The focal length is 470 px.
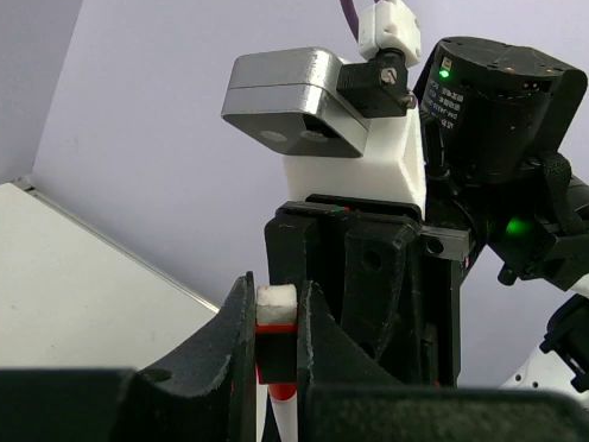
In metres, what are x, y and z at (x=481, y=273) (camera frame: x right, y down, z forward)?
(0.295, 0.083, 0.722)

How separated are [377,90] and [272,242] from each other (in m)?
0.068

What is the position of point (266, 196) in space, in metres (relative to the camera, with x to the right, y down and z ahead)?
(-0.046, -0.040, 0.769)

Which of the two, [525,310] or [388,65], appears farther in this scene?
[525,310]

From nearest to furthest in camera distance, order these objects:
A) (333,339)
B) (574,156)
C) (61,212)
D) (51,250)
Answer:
(333,339) → (574,156) → (51,250) → (61,212)

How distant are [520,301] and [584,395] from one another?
0.314 metres

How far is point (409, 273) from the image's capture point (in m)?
0.158

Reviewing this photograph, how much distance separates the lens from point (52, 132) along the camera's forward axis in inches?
32.30

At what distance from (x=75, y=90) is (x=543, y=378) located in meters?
0.794

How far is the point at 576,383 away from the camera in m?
0.425

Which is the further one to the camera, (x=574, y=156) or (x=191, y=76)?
(x=191, y=76)

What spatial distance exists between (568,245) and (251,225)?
594 millimetres

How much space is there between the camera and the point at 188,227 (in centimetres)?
81.9

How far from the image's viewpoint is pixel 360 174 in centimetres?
17.3

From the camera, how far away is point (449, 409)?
3.2 cm

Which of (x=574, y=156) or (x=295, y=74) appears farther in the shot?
(x=574, y=156)

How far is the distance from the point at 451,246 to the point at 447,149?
71mm

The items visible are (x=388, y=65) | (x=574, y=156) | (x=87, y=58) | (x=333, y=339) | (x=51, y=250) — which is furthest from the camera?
(x=87, y=58)

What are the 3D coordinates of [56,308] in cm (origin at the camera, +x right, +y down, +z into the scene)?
(-32.3, 11.8, 63.0)

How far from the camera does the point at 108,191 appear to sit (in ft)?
2.731

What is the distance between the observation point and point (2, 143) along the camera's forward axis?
745 mm

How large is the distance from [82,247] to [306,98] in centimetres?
70.7

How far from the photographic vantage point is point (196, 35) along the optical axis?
0.712 meters
